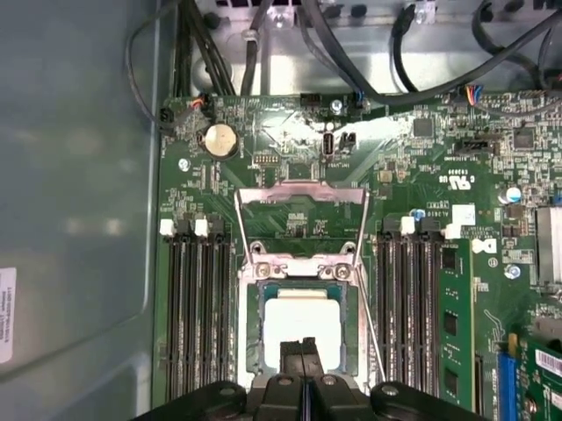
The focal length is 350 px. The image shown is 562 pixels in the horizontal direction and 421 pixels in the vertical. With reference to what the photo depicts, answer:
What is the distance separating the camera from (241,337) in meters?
0.206

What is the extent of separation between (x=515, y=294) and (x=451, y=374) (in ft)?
0.201

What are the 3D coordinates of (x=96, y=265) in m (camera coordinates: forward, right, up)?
(0.158, -0.084, -0.023)

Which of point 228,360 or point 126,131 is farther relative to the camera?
point 228,360

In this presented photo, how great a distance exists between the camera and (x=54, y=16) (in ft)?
0.418

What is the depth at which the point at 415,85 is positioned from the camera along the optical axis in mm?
224

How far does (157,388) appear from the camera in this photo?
0.679ft

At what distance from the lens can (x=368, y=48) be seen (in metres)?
0.229

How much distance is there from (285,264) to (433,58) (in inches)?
6.47

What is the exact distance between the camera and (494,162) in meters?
0.204

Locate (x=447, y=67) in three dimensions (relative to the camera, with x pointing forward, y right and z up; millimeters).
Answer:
(224, 109, 95)

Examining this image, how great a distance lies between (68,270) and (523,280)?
0.766 ft

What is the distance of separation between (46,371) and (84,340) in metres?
0.022

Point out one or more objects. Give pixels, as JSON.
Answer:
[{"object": "cpu cover", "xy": [303, 192]}]

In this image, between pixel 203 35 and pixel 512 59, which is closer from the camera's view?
pixel 512 59

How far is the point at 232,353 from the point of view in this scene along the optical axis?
0.676 ft

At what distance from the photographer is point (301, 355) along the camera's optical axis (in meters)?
0.135

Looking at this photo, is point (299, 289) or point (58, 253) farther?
point (299, 289)
